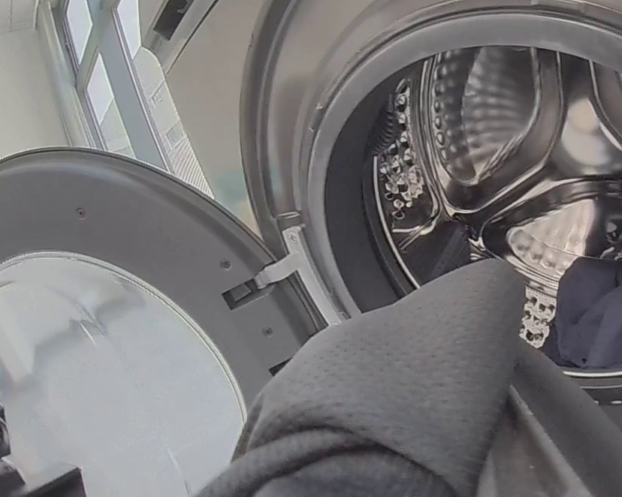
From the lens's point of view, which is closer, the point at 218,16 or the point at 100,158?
the point at 218,16

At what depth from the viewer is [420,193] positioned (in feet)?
1.818

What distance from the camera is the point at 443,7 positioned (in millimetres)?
146

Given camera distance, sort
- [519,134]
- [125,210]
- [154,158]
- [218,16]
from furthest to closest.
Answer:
[154,158] → [519,134] → [125,210] → [218,16]

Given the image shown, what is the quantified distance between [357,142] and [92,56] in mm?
3463

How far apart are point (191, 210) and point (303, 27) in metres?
0.174

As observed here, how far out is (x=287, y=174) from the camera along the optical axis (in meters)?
0.313

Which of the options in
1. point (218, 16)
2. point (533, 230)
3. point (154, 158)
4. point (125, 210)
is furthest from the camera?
point (154, 158)

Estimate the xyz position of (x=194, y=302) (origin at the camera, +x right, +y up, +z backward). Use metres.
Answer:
(-0.097, -0.046, -0.339)

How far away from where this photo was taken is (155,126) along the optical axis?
2.478m

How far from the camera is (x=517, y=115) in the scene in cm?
40.6

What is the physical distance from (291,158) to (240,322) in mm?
143

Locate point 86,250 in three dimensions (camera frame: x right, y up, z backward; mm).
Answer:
(-190, -9, -329)

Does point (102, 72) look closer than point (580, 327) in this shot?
No

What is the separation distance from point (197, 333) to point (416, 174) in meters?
0.366

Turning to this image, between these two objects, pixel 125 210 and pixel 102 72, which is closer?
pixel 125 210

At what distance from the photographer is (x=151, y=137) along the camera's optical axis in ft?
8.243

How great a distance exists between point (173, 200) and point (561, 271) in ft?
1.626

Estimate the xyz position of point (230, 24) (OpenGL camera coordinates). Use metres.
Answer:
(-0.067, 0.157, -0.261)

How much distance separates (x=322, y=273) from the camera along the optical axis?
344 millimetres

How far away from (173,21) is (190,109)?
85mm

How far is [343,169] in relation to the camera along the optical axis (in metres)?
0.278

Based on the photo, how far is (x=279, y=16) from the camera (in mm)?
227
